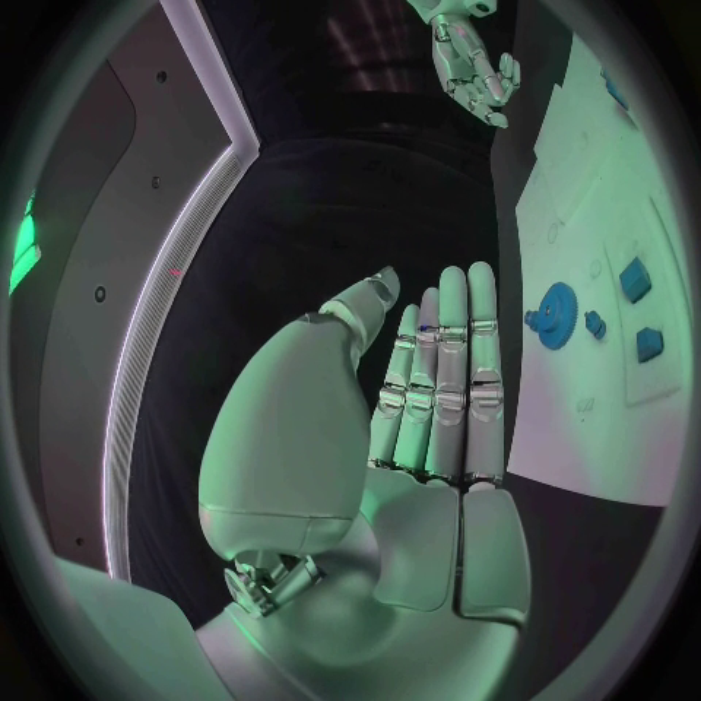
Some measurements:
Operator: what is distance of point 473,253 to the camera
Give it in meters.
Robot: about 0.603 meters
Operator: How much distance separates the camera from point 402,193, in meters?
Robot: about 0.740 meters
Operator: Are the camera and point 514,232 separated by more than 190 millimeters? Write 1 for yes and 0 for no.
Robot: 1
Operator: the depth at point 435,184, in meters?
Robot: about 0.707 meters
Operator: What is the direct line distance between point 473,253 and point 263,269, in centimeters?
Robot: about 88.0 centimeters
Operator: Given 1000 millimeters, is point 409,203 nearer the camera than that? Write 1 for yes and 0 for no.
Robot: 1
